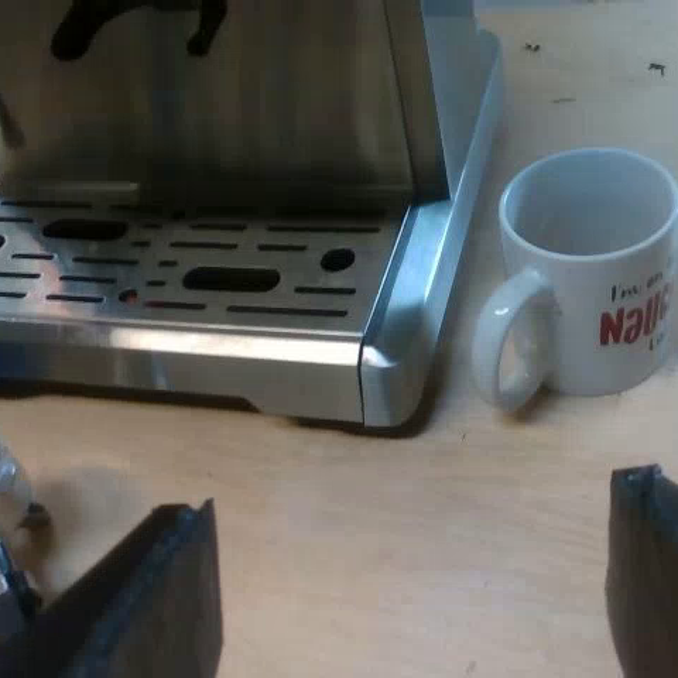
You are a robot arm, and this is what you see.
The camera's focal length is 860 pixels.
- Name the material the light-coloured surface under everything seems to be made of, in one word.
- Wood
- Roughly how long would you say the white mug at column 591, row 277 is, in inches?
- Around 4.8 inches.
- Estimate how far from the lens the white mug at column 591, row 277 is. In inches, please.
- Around 15.0 inches.
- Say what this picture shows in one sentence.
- The picture shows the lower part of a silver coffee machine with a slotted drip tray, next to a white mug with printed lettering on a light wooden surface, with dark gripper jaws at the bottom edge.
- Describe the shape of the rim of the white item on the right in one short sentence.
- The rim is round.
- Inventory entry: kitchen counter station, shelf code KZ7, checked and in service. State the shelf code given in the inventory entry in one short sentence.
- The shelf code is KZ7.
